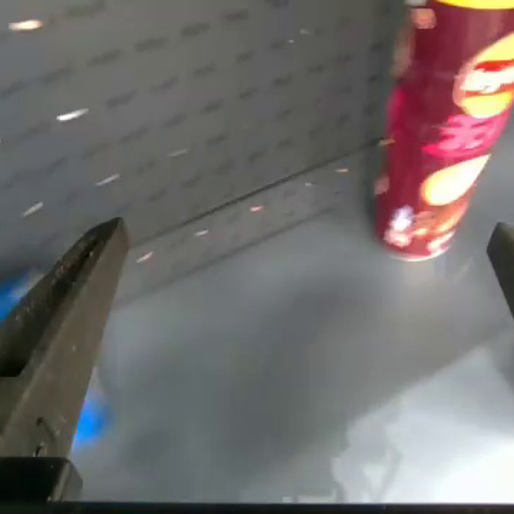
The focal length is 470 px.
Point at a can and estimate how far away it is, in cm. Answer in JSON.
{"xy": [469, 37], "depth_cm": 24.9}
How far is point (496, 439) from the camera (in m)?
0.291
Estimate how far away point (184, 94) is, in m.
0.260
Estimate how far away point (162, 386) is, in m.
0.326
